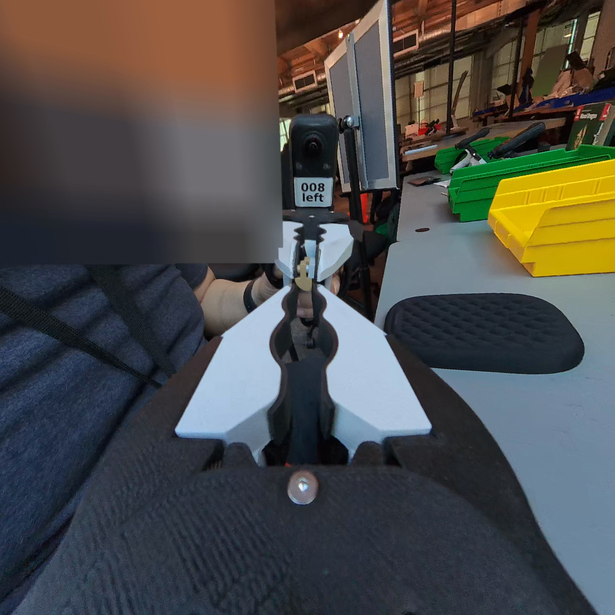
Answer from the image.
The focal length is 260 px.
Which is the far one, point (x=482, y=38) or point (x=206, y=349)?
point (x=482, y=38)
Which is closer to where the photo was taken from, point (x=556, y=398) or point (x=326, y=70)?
point (x=556, y=398)
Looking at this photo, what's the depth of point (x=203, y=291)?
roughly 40.5 centimeters
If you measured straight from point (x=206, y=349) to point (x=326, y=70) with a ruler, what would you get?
roughly 82.6 centimeters
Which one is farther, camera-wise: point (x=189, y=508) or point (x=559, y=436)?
point (x=559, y=436)
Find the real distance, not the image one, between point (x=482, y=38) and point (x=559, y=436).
roughly 744.0 centimeters
